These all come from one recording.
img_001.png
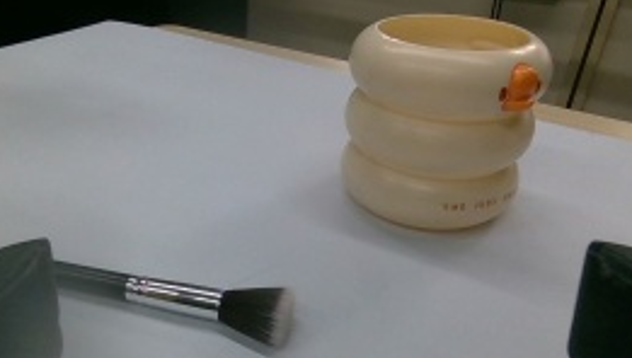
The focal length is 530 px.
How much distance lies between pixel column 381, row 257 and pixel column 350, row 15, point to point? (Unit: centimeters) 153.8
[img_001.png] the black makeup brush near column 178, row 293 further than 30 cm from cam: no
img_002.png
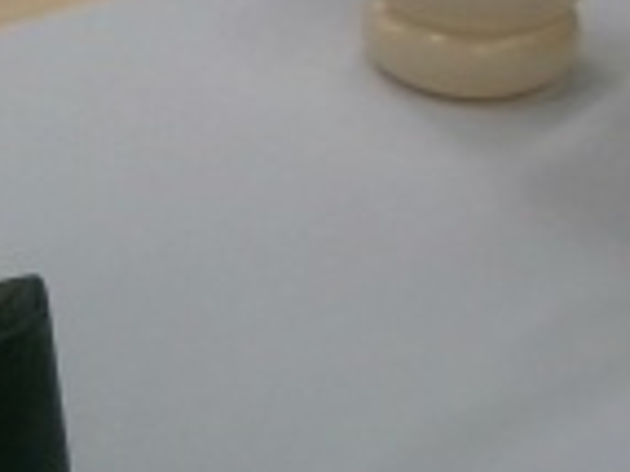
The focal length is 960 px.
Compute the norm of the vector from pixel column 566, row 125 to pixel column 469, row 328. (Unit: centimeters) 14.3
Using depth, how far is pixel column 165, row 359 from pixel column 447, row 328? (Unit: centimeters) 8.9
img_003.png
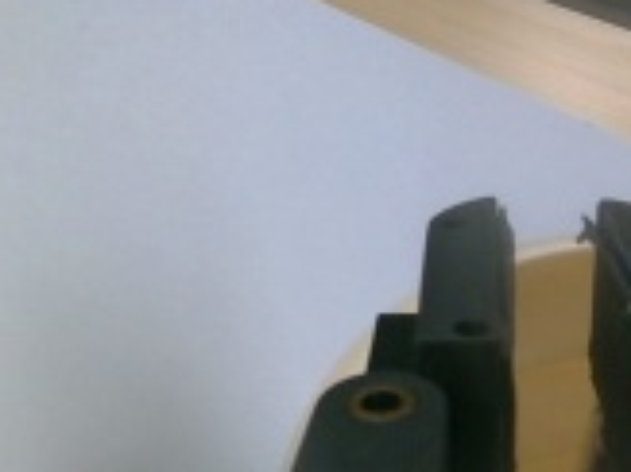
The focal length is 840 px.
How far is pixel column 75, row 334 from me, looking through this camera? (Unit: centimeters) 28.9
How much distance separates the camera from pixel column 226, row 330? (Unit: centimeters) 27.7
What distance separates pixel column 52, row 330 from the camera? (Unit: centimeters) 29.3
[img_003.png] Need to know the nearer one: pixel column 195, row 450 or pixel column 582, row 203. pixel column 195, row 450
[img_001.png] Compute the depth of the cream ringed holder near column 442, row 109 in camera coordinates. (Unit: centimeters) 26.1
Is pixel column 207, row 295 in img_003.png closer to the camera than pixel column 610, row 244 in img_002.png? yes
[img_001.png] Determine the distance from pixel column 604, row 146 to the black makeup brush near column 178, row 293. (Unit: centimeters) 33.9
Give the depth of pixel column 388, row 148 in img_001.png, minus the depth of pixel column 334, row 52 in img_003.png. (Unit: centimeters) -11.5
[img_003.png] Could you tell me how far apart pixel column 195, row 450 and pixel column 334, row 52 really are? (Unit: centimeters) 21.6
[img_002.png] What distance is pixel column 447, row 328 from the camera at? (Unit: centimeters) 30.7
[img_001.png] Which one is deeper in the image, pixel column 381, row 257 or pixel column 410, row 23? pixel column 410, row 23
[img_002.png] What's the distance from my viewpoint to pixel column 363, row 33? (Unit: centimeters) 44.6
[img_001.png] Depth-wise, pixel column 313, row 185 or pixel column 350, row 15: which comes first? pixel column 313, row 185
